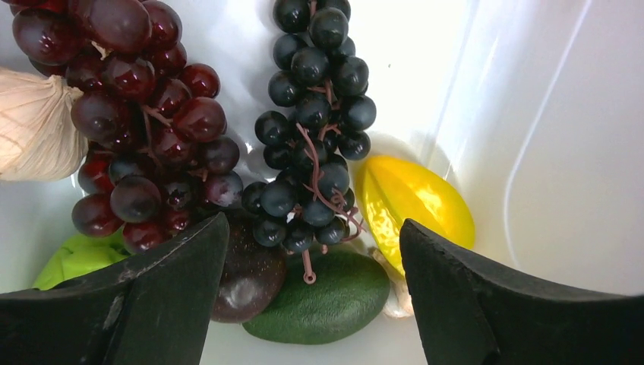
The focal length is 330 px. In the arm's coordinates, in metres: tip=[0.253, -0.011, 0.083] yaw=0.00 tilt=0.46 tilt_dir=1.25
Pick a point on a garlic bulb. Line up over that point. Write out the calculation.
Garlic bulb: at (33, 129)
Where the gripper would land: (306, 204)
Error right in the picture ~ -0.108 m
Error up in the picture ~ 0.046 m
Picture right, in the arm's axes = (cos(yaw), sin(yaw)) = (cos(0.00), sin(0.00)) = (1.000, 0.000)
Picture up, in the arm's axes = (-sin(yaw), cos(yaw)) = (0.000, 1.000)
Move = error right * picture right + error up * picture up = -0.108 * (1.000, 0.000) + 0.046 * (0.000, 1.000) = (-0.108, 0.046) m
Goal = tip + move = (0.253, -0.011) + (-0.108, 0.046) = (0.145, 0.035) m
Length of the move = sqrt((-0.108)**2 + 0.046**2) = 0.117 m
Lined up before moving (within 0.02 m)? 0.117 >= 0.02, so no
